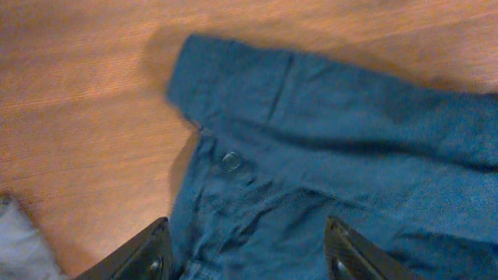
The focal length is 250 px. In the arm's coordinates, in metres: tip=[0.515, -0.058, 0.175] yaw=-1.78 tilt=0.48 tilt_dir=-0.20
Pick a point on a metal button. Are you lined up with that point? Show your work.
Metal button: pixel (232, 159)
Going straight down, the gripper lands at: (249, 177)
Offset right in the image ≈ -0.018 m
Offset up in the image ≈ 0.018 m
Image right, in the arm's axes = (cos(yaw), sin(yaw)) = (cos(-1.78), sin(-1.78)) = (-0.208, -0.978)
Image up, in the arm's axes = (-sin(yaw), cos(yaw)) = (0.978, -0.208)
Move = offset right × image right + offset up × image up = -0.018 × (-0.208, -0.978) + 0.018 × (0.978, -0.208) = (0.021, 0.014) m
Goal = tip + move = (0.515, -0.058) + (0.021, 0.014) = (0.536, -0.044) m
Length of the move = √(0.021² + 0.014²) = 0.025 m
Lined up (within 0.02 m)? 0.025 ≥ 0.02, so no
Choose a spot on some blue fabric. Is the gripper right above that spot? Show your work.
Blue fabric: pixel (363, 148)
Going straight down, the gripper lands at: (249, 177)
Offset right in the image ≈ 0.109 m
Offset up in the image ≈ 0.031 m
Image right, in the arm's axes = (cos(yaw), sin(yaw)) = (cos(-1.78), sin(-1.78)) = (-0.208, -0.978)
Image up, in the arm's axes = (-sin(yaw), cos(yaw)) = (0.978, -0.208)
Move = offset right × image right + offset up × image up = 0.109 × (-0.208, -0.978) + 0.031 × (0.978, -0.208) = (0.008, -0.113) m
Goal = tip + move = (0.515, -0.058) + (0.008, -0.113) = (0.523, -0.171) m
Length of the move = √(0.008² + (-0.113)²) = 0.113 m
Lined up (within 0.02 m)? 0.113 ≥ 0.02, so no
